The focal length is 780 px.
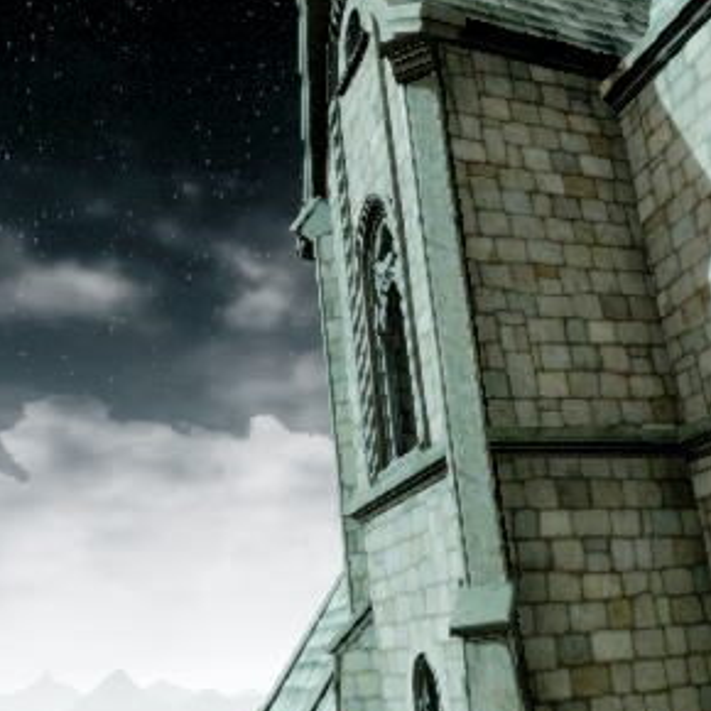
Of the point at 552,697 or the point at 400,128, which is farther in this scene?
the point at 400,128

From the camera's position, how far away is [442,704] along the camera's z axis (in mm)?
9116

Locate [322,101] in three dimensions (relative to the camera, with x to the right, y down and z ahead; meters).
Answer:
(-0.48, -4.17, 14.19)

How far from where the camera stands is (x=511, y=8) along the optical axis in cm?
1290

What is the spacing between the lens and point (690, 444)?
950cm

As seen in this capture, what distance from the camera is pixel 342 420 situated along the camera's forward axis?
1262cm

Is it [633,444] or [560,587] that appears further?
[633,444]

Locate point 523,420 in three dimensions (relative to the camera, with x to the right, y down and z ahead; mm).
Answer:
(1996, 794, 9049)

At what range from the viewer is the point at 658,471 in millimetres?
9488

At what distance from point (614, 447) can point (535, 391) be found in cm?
120

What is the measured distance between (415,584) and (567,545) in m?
2.32

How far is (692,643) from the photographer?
342 inches

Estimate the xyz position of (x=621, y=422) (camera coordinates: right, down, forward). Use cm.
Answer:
(334, 87, 953)

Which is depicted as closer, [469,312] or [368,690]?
[469,312]

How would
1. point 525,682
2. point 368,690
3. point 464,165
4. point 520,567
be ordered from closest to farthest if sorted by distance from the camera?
point 525,682 → point 520,567 → point 464,165 → point 368,690

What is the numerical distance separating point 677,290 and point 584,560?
3.87 meters

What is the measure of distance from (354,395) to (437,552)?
365 centimetres

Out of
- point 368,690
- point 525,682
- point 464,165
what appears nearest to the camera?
point 525,682

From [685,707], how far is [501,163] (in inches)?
280

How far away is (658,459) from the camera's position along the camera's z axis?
955cm

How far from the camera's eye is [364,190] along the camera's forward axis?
12.5 m

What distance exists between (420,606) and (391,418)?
113 inches

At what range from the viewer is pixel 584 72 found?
455 inches
